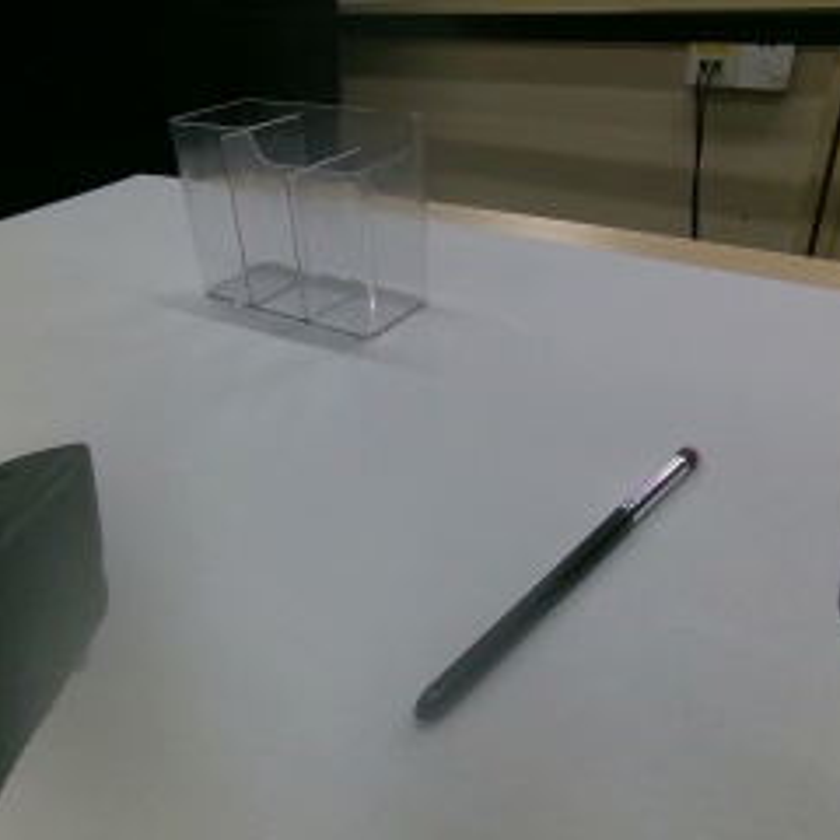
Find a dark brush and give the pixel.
(558, 582)
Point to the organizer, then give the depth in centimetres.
(302, 211), 36.8 cm
